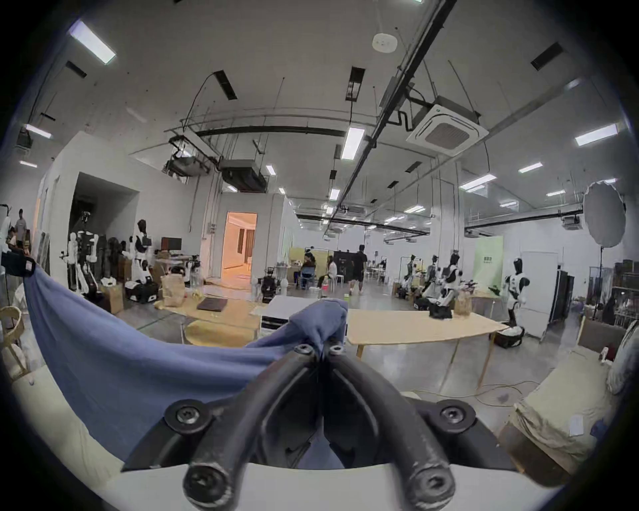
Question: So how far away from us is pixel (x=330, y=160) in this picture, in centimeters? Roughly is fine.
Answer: That's 728 cm.

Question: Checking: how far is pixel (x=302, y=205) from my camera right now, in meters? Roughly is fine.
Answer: Close to 8.82 m.

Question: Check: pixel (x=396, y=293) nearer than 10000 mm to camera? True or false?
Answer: true

